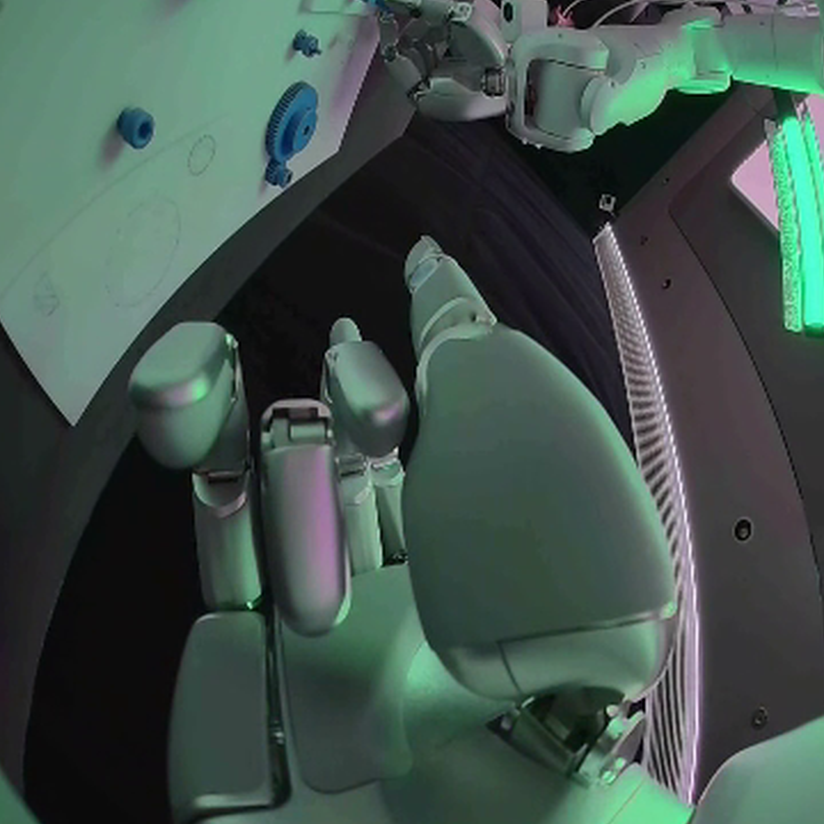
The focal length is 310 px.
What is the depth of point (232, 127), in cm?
16.1
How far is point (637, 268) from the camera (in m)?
2.110
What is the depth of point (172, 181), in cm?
13.5
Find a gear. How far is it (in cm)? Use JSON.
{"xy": [291, 117], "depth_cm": 20.4}
